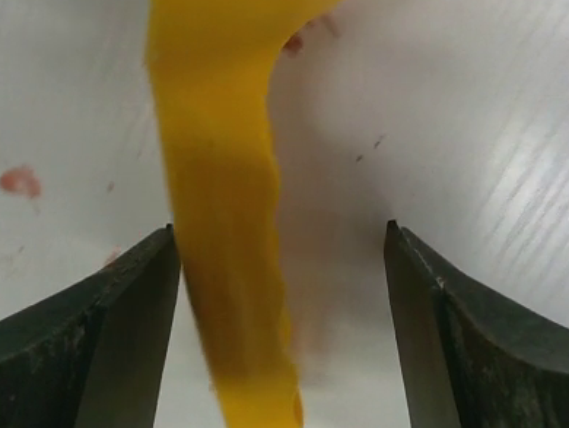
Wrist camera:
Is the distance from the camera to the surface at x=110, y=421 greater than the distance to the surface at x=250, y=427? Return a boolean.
False
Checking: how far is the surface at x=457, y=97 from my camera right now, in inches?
5.2 in
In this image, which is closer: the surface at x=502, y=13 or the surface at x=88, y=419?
The surface at x=88, y=419
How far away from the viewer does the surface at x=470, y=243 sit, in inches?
5.8 in
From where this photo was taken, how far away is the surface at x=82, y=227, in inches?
6.7 in
